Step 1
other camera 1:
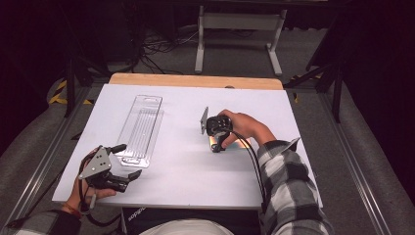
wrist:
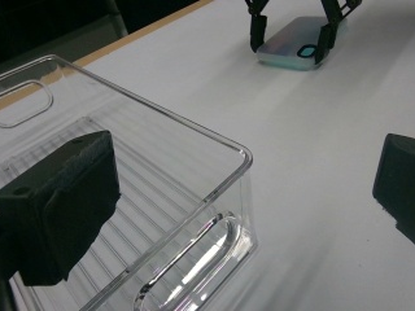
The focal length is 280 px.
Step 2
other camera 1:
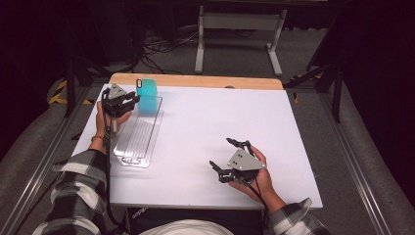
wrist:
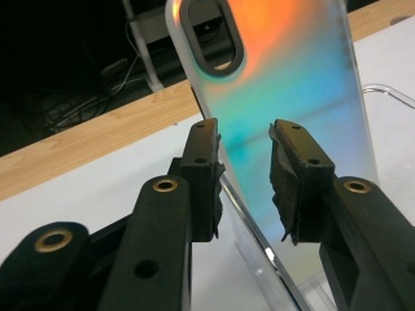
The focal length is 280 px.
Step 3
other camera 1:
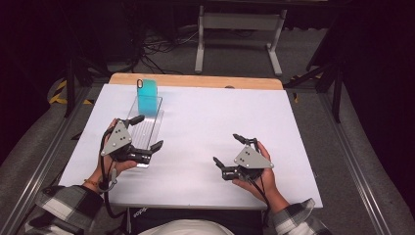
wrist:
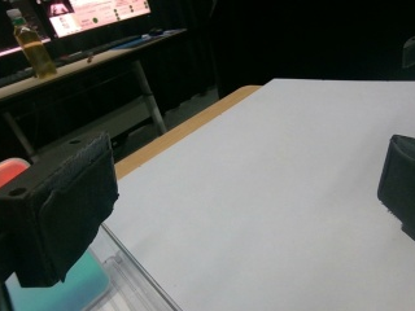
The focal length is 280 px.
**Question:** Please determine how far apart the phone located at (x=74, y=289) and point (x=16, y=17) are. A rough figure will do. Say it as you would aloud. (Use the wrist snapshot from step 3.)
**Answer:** Forty-six inches

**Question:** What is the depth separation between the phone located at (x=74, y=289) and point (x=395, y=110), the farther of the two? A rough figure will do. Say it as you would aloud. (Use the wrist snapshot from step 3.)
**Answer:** Six inches

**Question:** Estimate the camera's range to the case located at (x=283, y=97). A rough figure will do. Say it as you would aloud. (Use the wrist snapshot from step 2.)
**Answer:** Five inches

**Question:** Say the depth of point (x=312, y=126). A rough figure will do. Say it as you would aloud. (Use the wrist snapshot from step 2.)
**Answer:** Five inches

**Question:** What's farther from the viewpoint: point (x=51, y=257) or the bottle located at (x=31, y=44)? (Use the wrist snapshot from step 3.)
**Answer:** The bottle located at (x=31, y=44)

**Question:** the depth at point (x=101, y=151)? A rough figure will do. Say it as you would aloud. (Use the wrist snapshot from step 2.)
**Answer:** Twelve inches

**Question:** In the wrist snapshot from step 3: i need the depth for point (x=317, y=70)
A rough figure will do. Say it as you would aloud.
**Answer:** Forty inches

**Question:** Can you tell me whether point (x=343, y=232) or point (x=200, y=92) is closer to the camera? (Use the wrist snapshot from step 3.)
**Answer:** Point (x=343, y=232)

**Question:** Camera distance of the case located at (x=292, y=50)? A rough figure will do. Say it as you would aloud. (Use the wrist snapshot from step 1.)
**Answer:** Thirteen inches

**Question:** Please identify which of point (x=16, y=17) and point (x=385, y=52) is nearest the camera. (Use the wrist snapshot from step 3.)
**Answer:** Point (x=385, y=52)

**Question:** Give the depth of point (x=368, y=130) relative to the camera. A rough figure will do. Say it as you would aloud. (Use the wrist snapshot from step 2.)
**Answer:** Five inches

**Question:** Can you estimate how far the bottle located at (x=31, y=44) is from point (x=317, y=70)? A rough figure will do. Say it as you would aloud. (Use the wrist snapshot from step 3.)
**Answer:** Forty-two inches

